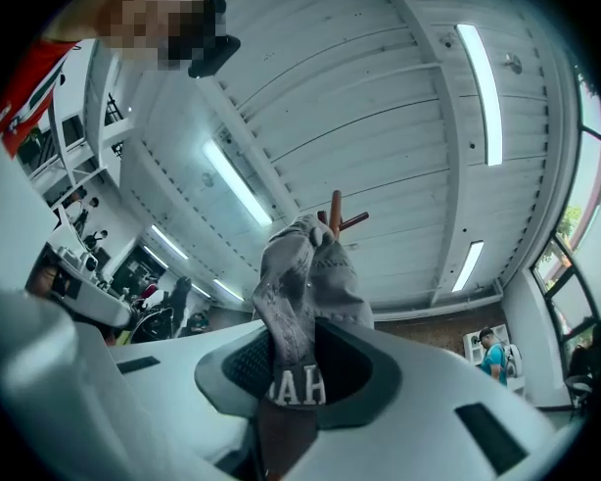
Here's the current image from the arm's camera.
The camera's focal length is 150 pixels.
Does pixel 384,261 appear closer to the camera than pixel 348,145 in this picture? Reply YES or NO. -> NO
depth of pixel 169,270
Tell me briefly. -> Roughly 436cm.
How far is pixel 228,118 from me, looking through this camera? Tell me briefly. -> 118cm or so.
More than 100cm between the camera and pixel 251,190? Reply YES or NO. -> YES
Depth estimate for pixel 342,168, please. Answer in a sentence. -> Pixel 342,168 sits about 148cm away.
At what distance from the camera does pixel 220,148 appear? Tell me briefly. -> Depth: 129cm.
